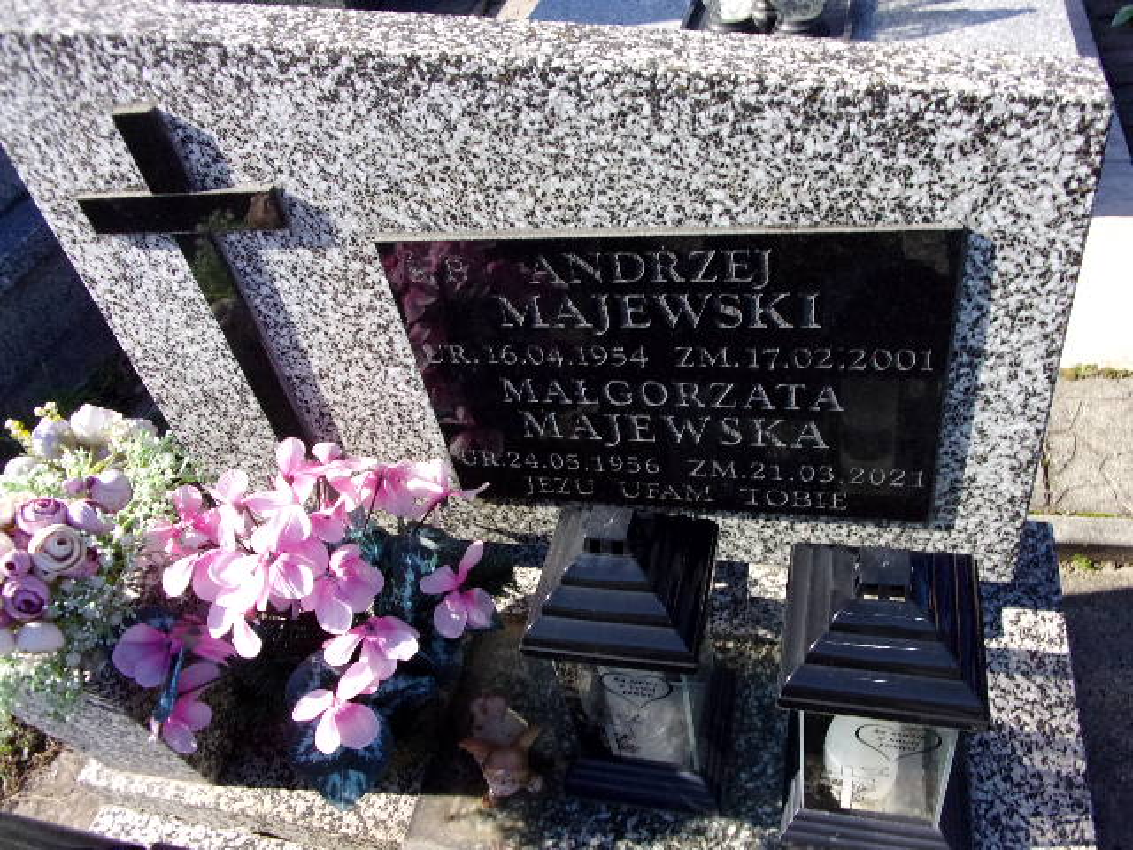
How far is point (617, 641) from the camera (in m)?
0.740
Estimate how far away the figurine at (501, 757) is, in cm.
87.8
